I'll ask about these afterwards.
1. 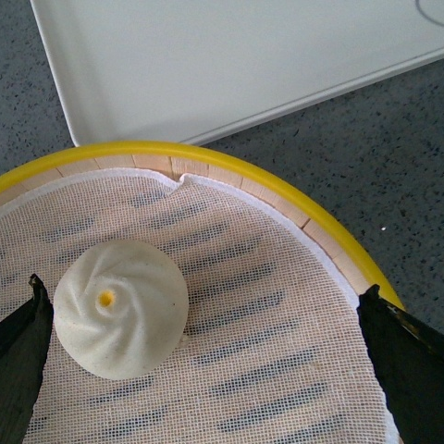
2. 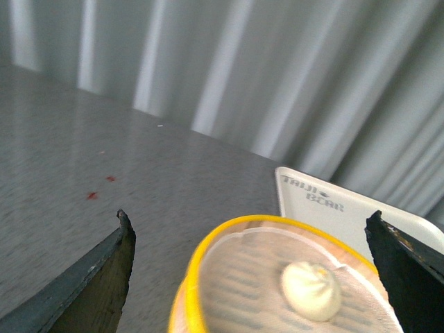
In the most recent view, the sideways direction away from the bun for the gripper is left.
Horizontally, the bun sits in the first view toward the left.
